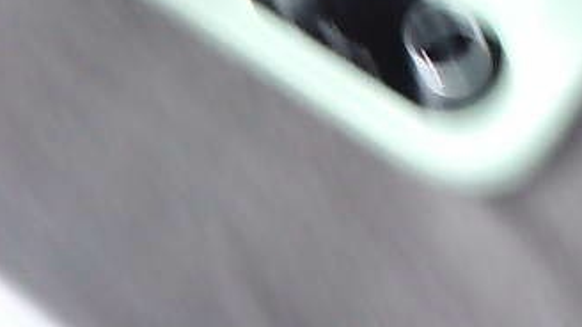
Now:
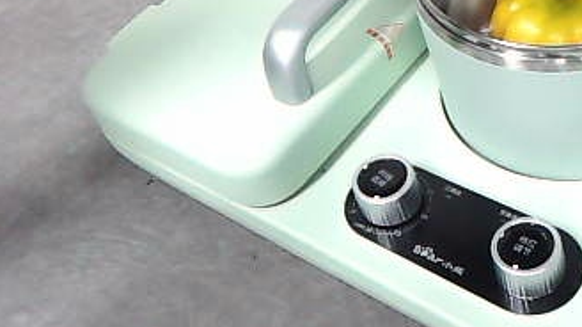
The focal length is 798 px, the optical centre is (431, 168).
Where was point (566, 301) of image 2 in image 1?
[481, 99]
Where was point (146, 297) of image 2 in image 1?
[9, 50]
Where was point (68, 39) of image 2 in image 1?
out of view
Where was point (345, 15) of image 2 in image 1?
out of view
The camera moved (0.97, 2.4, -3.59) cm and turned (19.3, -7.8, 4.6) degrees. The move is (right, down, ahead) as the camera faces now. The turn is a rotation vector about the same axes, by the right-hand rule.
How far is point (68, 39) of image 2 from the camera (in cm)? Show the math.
Same point in image 1: out of view, so can't triangulate
Estimated depth ~ 66.1 cm
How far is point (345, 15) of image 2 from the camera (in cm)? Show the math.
Same point in image 1: out of view, so can't triangulate
Estimated depth ~ 44.7 cm
